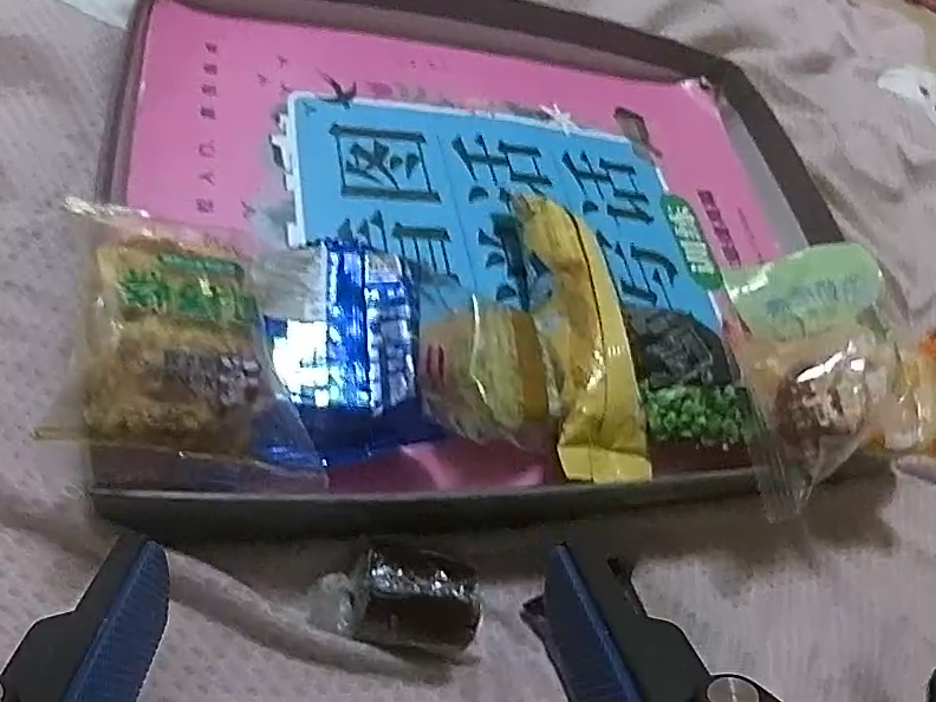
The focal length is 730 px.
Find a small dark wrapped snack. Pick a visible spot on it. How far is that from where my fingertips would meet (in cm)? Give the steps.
Where the fingertips would meet: at (362, 551), depth ~ 13.1 cm
Small dark wrapped snack: at (409, 592), depth ~ 16.8 cm
Ahead = object depth - fingertip depth = 16.8 - 13.1 = 3.7 cm
Right of the fingertips ~ 1.1 cm
Down from the fingertips ~ 2.0 cm
Distance = sqrt(ahead**2 + right**2 + down**2) = sqrt(3.7**2 + 1.1**2 + 2.0**2) = 4.3 cm
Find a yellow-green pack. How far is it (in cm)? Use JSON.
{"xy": [167, 332], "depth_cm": 15.2}
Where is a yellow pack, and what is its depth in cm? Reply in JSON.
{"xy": [586, 332], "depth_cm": 20.7}
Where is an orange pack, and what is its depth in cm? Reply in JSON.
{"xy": [927, 407], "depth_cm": 20.4}
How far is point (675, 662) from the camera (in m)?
0.082
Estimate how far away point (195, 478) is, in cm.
15.6
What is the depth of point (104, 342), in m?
0.145
